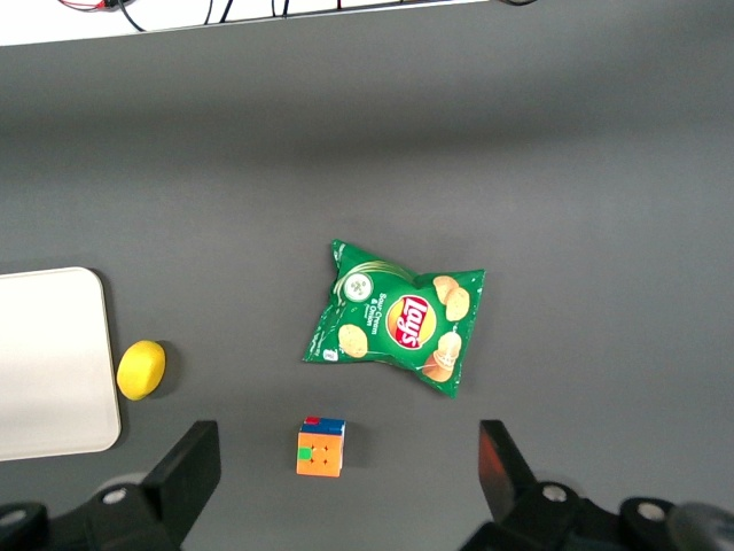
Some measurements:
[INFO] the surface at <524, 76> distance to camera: 0.574 meters
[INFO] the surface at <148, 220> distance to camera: 0.616 meters
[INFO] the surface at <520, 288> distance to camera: 0.586 meters
